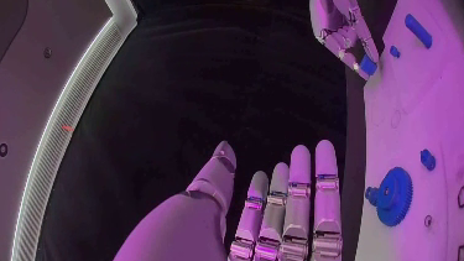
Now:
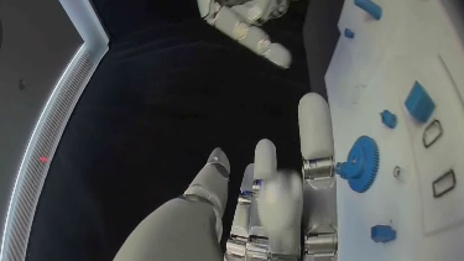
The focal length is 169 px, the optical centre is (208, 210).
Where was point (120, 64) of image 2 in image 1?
[149, 40]
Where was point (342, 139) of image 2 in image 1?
[376, 162]
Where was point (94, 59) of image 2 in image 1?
[122, 33]
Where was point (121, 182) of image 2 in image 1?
[143, 161]
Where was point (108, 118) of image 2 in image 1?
[133, 93]
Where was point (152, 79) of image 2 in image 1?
[181, 59]
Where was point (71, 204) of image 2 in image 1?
[90, 176]
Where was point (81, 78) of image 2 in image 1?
[108, 50]
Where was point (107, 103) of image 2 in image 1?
[133, 78]
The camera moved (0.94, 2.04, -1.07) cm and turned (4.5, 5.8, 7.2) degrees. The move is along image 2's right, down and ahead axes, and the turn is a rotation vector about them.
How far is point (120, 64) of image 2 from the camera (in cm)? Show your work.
In image 1: (149, 40)
Lens distortion: too large to triangulate
Depth: about 91.7 cm
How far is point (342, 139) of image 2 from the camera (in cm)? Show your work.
In image 1: (376, 162)
Lens distortion: too large to triangulate
Depth: about 23.3 cm
